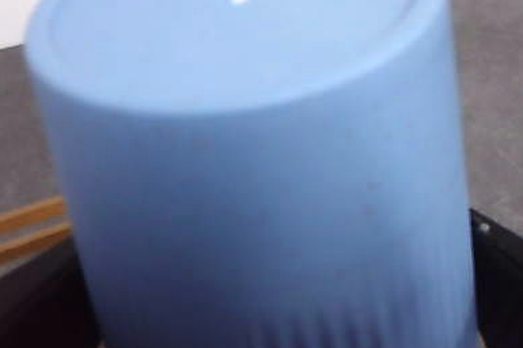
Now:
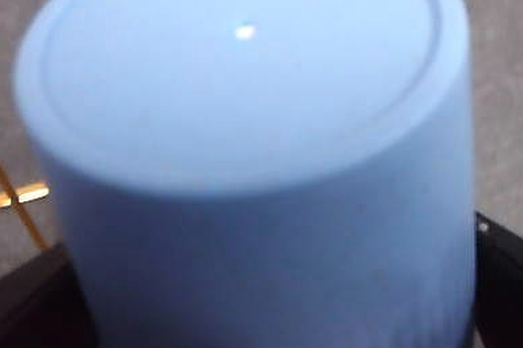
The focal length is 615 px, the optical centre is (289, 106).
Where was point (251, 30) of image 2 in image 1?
moved
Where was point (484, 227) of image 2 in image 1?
on the gripper
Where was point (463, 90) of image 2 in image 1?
moved
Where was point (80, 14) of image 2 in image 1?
moved
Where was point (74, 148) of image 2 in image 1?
moved
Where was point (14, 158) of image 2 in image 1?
out of view
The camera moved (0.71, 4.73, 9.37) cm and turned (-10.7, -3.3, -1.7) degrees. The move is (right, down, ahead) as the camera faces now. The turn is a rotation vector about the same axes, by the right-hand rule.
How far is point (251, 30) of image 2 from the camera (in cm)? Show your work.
Same point in image 1: it moved, so can't triangulate
Depth ~ 8.1 cm
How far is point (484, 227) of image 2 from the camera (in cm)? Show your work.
Same point in image 1: it moves with the camera, so can't triangulate
Depth ~ 12.0 cm
